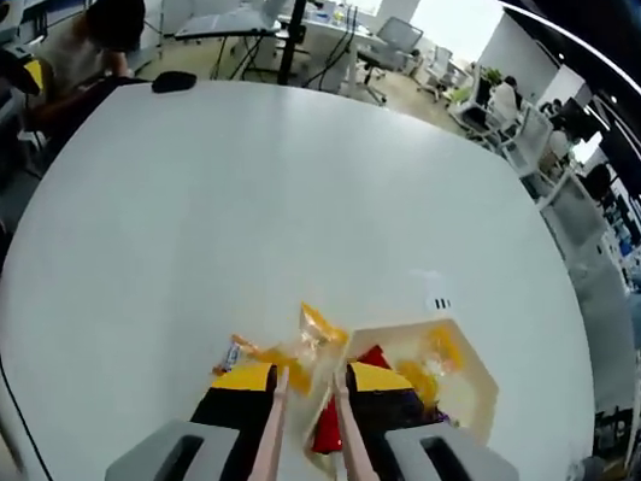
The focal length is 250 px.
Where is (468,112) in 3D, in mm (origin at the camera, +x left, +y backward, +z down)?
(-1257, -1705, -1088)

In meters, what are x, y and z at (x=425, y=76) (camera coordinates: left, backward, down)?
(-1.756, -3.319, -2.712)

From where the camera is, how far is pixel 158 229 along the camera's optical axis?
0.236 metres

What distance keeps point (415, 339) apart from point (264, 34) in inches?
27.33

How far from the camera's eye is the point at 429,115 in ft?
9.132

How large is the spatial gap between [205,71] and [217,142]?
254.1cm

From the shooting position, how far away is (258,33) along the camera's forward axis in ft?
1.504

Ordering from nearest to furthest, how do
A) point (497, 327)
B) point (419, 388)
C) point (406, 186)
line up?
1. point (419, 388)
2. point (497, 327)
3. point (406, 186)

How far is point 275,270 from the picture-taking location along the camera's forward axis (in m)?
0.251

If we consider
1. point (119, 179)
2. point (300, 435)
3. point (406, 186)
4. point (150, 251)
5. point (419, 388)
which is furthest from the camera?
point (406, 186)

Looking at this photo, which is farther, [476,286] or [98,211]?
[476,286]

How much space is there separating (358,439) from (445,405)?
0.219 metres

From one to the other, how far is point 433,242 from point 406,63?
2441 mm

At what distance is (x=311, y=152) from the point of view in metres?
0.372

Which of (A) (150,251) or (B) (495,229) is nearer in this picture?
(A) (150,251)

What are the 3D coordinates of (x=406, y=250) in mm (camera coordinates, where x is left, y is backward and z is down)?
(-111, -316, 12)

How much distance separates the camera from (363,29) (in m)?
1.662

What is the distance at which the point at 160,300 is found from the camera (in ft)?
0.655

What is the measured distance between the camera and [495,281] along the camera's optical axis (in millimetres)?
339

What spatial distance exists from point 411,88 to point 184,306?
13.819 feet

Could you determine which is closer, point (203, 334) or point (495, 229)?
point (203, 334)

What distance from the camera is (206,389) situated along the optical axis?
17.1 centimetres

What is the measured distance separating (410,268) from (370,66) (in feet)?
7.976
